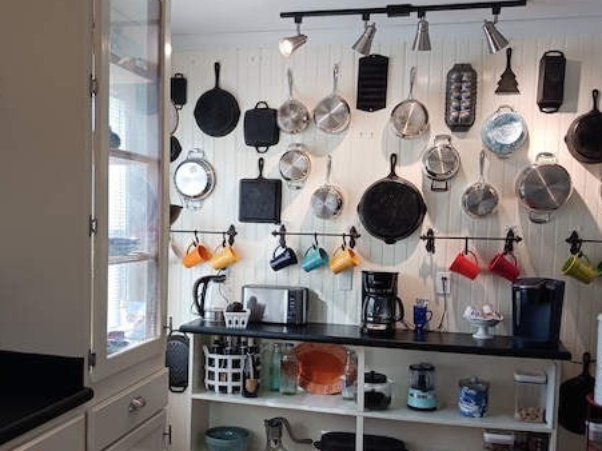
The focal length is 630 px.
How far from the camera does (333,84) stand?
3.44 m

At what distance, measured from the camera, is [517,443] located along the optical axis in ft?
10.2

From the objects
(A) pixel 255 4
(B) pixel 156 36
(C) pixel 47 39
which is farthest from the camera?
(A) pixel 255 4

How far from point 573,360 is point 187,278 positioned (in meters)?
2.11

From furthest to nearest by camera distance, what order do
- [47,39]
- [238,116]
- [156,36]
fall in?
[238,116] > [156,36] > [47,39]

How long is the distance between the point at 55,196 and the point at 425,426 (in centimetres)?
230

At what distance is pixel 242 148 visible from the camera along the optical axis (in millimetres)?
3550

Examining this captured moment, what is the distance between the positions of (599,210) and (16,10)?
2721mm

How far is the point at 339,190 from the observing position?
3.42 m

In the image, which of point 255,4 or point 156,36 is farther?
point 255,4

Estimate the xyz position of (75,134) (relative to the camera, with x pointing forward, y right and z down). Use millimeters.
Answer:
(1822, -657, -266)

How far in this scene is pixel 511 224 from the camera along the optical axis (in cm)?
325

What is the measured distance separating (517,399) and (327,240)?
1257mm

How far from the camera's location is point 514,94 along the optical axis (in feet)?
10.7

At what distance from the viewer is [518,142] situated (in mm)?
3213

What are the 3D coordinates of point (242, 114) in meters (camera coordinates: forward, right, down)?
(3.55, -0.33, -0.62)

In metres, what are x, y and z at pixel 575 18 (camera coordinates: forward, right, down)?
(3.11, 1.31, -0.99)

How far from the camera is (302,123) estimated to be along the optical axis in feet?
11.2

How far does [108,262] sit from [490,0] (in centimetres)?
205

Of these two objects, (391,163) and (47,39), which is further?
(391,163)

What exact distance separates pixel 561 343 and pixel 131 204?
219 centimetres

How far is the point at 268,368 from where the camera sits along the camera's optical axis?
343cm
